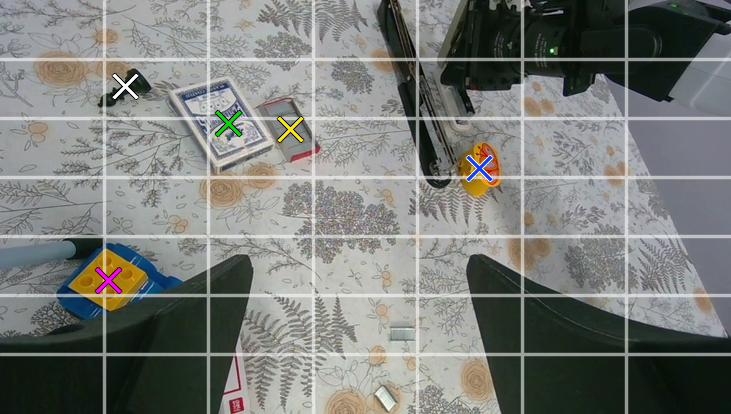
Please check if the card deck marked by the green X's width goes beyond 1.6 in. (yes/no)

yes

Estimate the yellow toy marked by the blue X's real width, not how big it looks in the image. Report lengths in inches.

Roughly 2.1 in.

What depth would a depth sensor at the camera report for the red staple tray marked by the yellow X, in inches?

15.9 in from the camera.

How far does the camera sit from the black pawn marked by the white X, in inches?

The camera is 13.6 in from the black pawn marked by the white X.

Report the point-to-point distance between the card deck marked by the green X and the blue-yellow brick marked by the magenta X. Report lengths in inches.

Somewhere around 7.2 in.

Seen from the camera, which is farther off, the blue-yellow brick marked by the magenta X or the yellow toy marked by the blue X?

The yellow toy is deeper.

